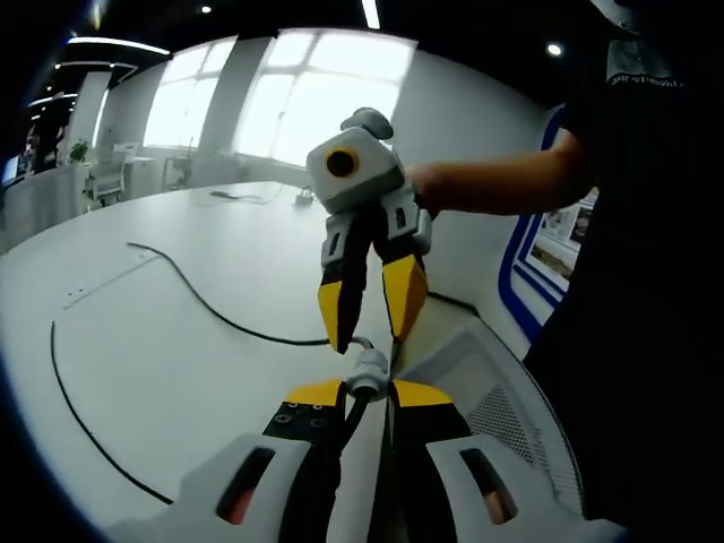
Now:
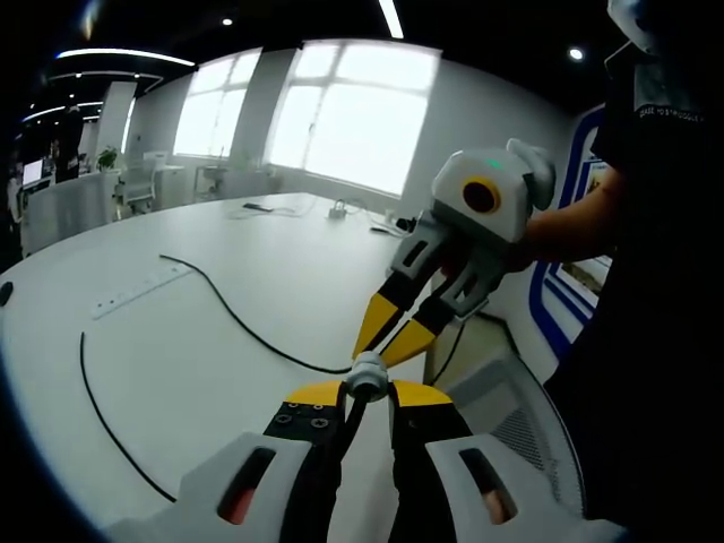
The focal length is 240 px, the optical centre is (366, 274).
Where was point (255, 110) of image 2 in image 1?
[225, 99]
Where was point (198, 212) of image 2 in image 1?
[166, 200]
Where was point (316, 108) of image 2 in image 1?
[286, 96]
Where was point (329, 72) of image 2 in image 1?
[302, 61]
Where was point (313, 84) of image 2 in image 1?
[285, 72]
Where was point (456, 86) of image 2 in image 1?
[430, 77]
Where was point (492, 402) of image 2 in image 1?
[467, 376]
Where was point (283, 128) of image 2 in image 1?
[253, 117]
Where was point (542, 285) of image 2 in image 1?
[511, 271]
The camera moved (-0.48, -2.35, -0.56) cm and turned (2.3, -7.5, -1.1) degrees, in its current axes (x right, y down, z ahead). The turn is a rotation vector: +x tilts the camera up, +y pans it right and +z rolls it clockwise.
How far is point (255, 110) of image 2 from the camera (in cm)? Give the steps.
In image 1: (225, 99)
Lens distortion: too large to triangulate
Depth: about 233.7 cm
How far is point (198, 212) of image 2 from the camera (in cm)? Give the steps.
In image 1: (166, 200)
Lens distortion: too large to triangulate
Depth: about 88.9 cm
